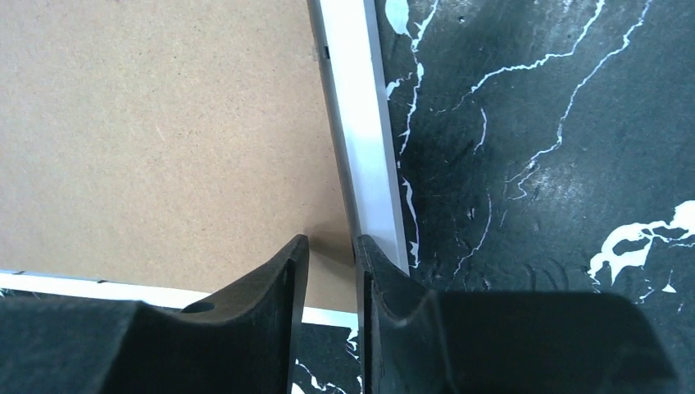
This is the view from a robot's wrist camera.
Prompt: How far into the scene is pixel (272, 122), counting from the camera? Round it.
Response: Around 6 in.

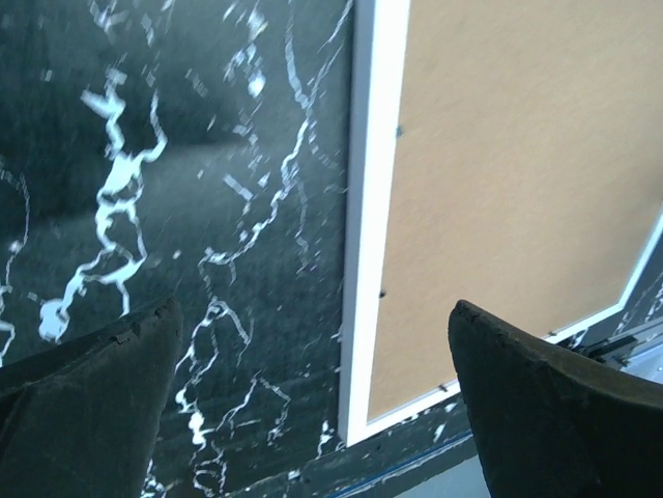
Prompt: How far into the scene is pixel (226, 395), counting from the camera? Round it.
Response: Around 10 in.

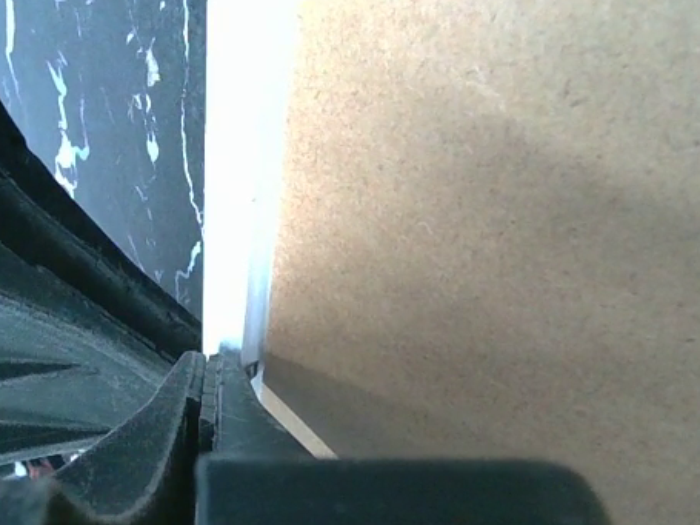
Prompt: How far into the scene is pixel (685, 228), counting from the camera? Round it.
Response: Around 3 in.

